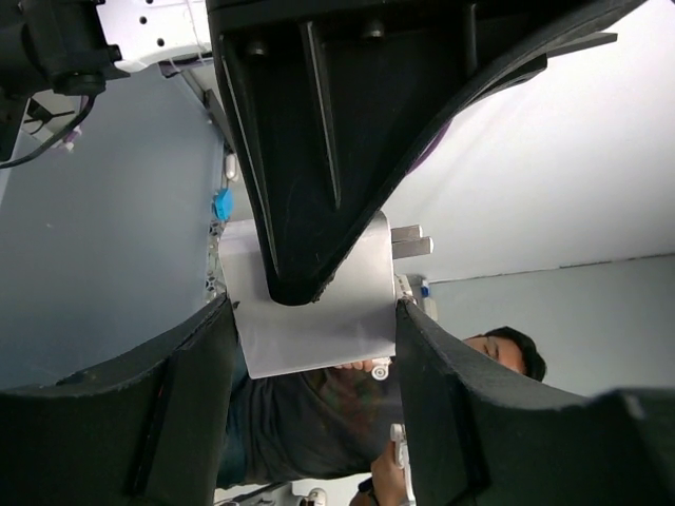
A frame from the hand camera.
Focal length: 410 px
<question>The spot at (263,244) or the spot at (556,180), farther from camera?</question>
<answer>The spot at (556,180).</answer>
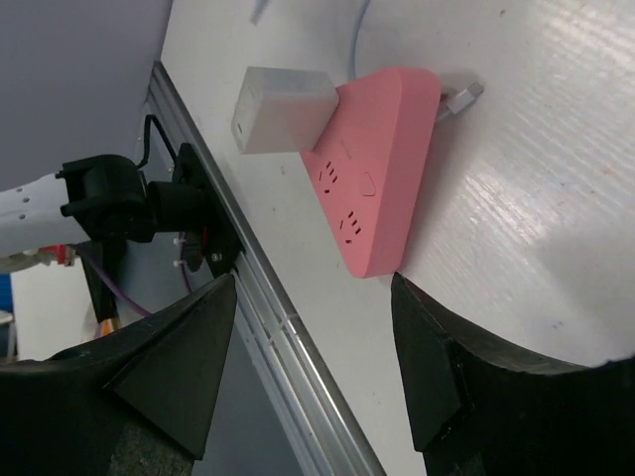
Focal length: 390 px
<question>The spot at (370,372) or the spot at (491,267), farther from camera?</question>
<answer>The spot at (370,372).</answer>
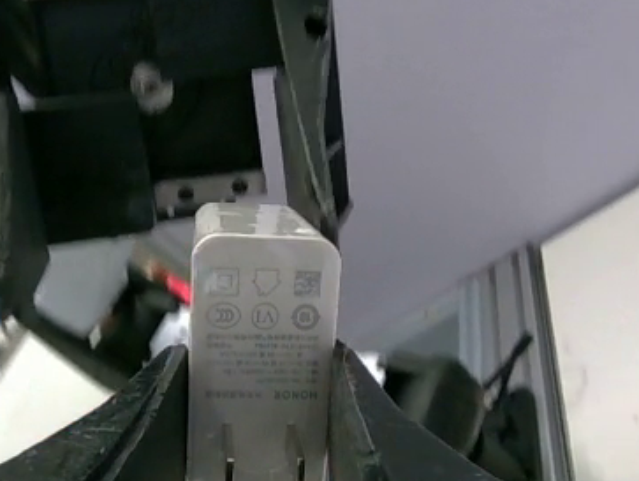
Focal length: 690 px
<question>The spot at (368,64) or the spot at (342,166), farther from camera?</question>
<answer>The spot at (368,64).</answer>
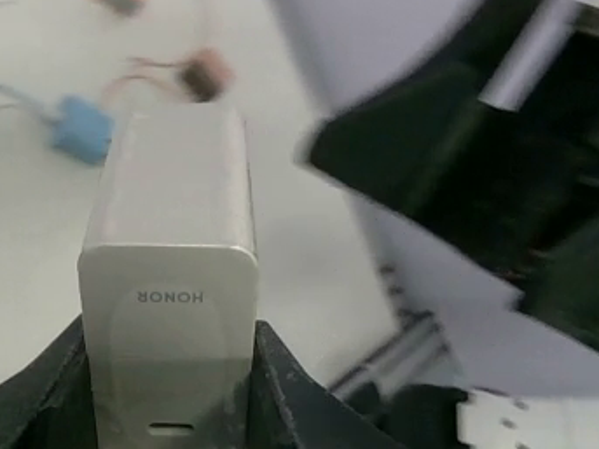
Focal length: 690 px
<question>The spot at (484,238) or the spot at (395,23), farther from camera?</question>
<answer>The spot at (395,23).</answer>
